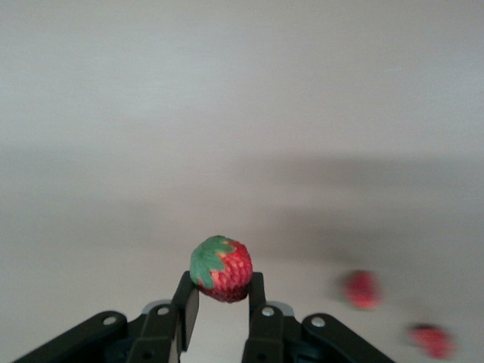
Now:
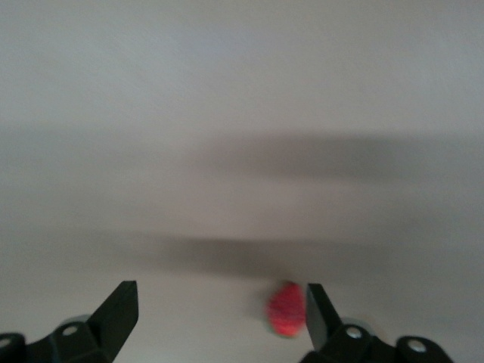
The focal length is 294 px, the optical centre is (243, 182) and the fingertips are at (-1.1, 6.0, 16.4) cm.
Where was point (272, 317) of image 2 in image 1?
[350, 294]
